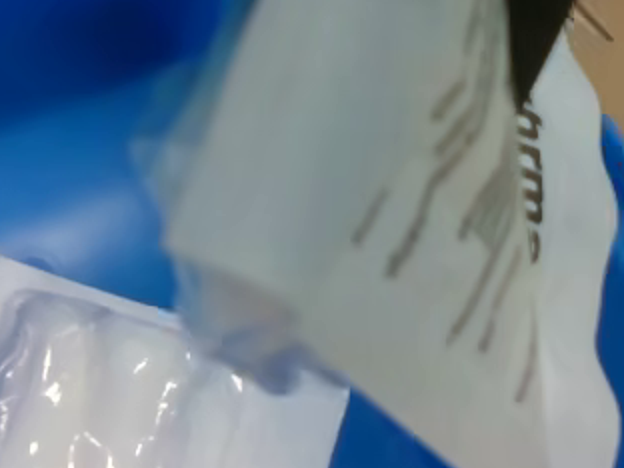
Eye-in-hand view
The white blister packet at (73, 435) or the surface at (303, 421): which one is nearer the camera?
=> The white blister packet at (73, 435)
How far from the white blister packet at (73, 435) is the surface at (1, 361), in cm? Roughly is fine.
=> Around 2 centimeters
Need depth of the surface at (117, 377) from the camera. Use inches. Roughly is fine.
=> Around 9 inches
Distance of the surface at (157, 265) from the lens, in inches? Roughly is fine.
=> Around 12 inches
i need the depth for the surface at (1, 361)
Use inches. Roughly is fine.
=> Around 9 inches
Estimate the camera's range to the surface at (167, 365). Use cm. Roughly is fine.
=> Around 24 centimeters
